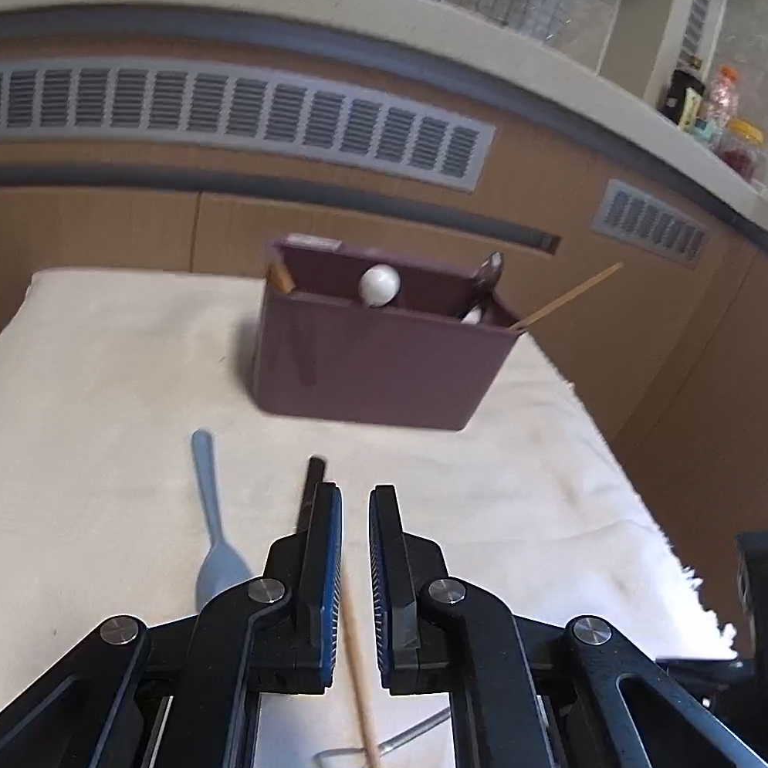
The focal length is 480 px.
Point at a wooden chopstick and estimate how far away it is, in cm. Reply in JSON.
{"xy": [364, 691], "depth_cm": 20.1}
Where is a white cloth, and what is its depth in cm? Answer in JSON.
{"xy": [79, 467], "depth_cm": 26.1}
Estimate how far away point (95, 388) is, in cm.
31.6
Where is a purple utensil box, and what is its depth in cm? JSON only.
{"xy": [380, 351], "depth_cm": 31.8}
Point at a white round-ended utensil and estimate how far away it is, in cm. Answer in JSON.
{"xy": [377, 285], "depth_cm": 27.3}
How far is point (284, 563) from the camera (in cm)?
9.2
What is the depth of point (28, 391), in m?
0.293
